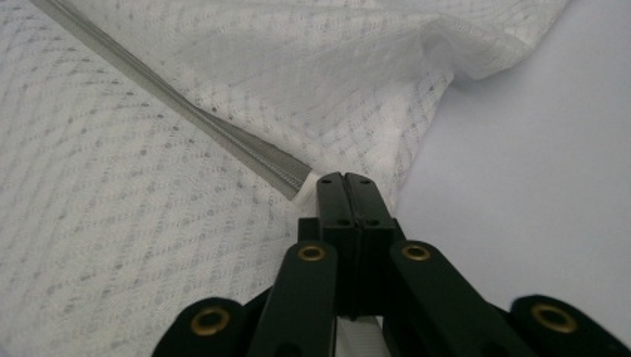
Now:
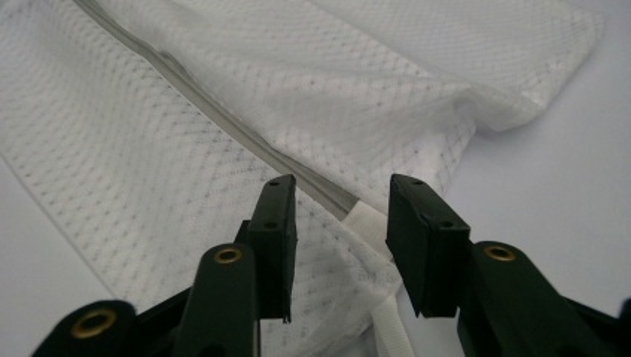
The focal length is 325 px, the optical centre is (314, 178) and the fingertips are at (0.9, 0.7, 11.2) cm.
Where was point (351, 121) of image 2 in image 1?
[292, 71]
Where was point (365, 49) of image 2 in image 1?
out of view
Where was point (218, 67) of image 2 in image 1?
[111, 8]
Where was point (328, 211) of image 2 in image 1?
[272, 187]
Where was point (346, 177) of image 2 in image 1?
[291, 144]
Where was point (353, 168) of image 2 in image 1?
[300, 132]
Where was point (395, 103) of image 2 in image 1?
[344, 45]
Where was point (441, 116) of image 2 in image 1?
[407, 60]
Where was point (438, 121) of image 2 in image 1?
[404, 66]
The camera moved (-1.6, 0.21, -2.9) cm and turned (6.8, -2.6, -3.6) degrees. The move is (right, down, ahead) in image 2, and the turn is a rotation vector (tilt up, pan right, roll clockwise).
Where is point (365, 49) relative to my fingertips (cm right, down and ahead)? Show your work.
Same point in image 1: out of view, so can't triangulate
Depth by eye ≈ 20.4 cm
Right of the camera = (x - centre x) · depth / focal length = (365 - 314) · 20.4 / 325 = 3.2 cm
Down from the camera = (y - centre y) · depth / focal length = (49 - 178) · 20.4 / 325 = -8.1 cm
Offset = (right, down, depth) - fingertips = (3.2, -8.1, 20.4) - (0.9, 0.7, 11.2) = (2.3, -8.8, 9.2) cm
Between the fingers? no
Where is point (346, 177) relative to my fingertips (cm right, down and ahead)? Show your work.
Same point in image 1: (291, 144)
Lens distortion: small
Without the rotation = (291, 144) rotated by (-6.8, 2.6, 3.6) degrees = (307, 182)
Disparity in x = 307 - 346 = -39 px
Pixels from centre = 307 - 314 = -7 px
Depth = (focal length · move right - pixels from centre · move ahead) / disparity = (325 · (-1.6) - (-7) · (-2.9)) / (-39) = (-520 - 20.3) / (-39) = -540.3 / (-39) = 13.9 cm
Right of the camera = (x - centre x) · depth / focal length = (346 - 314) · 13.9 / 325 = 1.4 cm
Down from the camera = (y - centre y) · depth / focal length = (177 - 178) · 13.9 / 325 = 0.0 cm
Offset = (right, down, depth) - fingertips = (1.4, 0.0, 13.9) - (0.9, 0.7, 11.2) = (0.5, -0.7, 2.7) cm
Between the fingers? no
